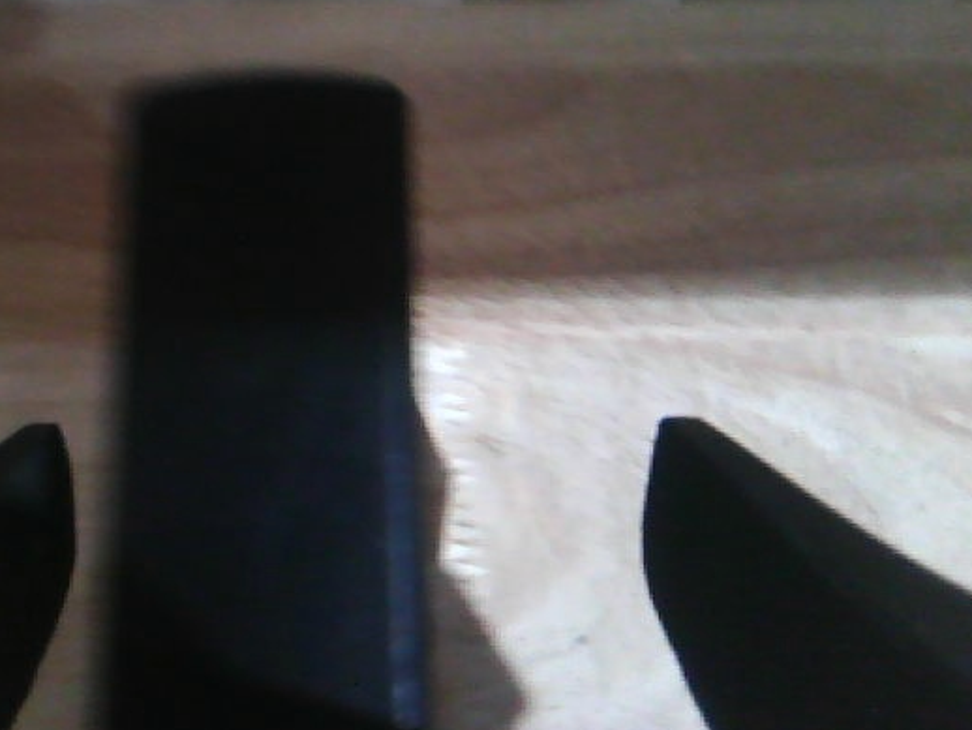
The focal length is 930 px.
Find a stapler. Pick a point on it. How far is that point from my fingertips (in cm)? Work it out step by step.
Where the fingertips would meet: at (360, 491), depth ≈ 12.0 cm
Stapler: at (263, 408), depth ≈ 12.0 cm
Ahead = object depth - fingertip depth = 12.0 - 12.0 = 0.0 cm
Right of the fingertips ≈ -1.2 cm
Down from the fingertips ≈ -1.1 cm
Total distance = √(ahead² + right² + down²) = √(0.0² + (-1.2)² + (-1.1)²) = 1.6 cm
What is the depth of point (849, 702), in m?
0.078
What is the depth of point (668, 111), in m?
0.230
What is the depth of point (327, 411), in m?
0.121
